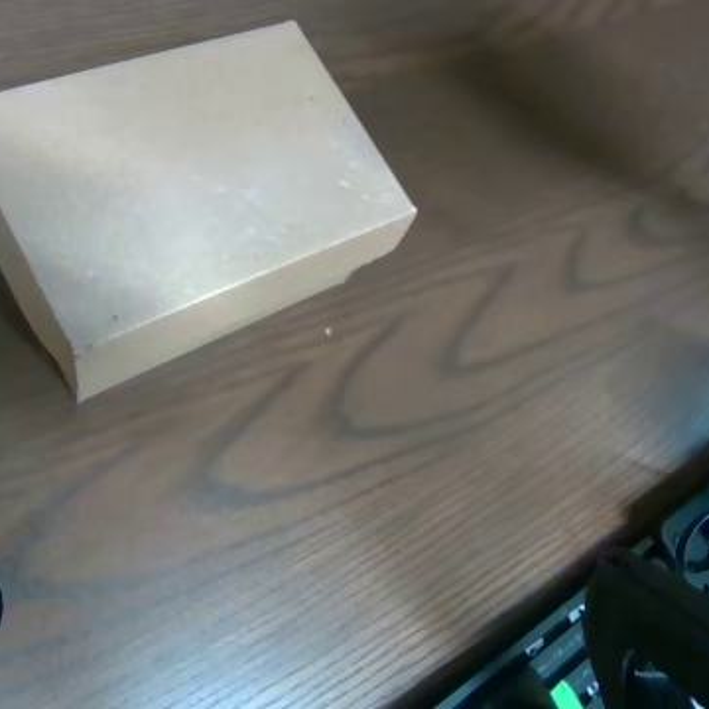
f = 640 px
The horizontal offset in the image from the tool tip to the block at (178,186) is 0.053 m left.
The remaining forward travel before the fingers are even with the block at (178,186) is 0.245 m.
